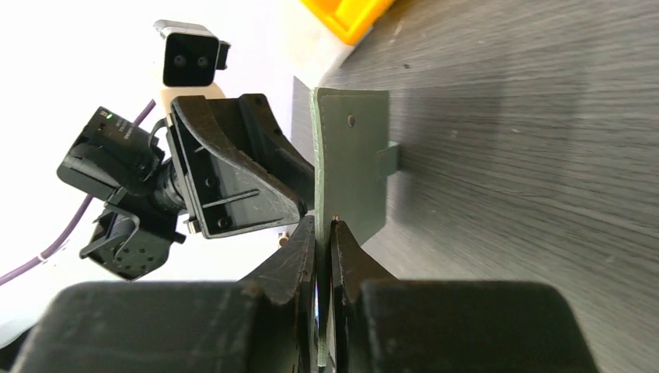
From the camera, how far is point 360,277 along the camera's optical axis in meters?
0.08

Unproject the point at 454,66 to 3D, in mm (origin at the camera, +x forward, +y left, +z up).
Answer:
(199, -73, 72)

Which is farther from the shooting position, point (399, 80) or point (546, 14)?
point (399, 80)

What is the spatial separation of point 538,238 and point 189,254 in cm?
76.1

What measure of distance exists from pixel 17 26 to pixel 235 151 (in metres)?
0.65

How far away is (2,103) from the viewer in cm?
59.6

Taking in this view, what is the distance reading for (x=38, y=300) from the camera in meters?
0.34

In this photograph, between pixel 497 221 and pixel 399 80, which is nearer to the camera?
pixel 497 221

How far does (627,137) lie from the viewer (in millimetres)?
113

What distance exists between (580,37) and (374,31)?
0.672ft

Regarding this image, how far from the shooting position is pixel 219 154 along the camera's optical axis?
215 millimetres

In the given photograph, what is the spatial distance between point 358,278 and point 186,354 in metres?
0.06

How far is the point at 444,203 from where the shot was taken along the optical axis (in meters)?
0.21

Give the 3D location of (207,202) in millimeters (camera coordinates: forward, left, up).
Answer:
(230, 85, -10)

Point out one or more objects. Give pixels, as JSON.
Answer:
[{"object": "holder", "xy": [350, 155]}]

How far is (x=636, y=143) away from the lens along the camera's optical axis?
11.0 cm

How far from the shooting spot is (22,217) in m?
0.65

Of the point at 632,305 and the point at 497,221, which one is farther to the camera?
the point at 497,221
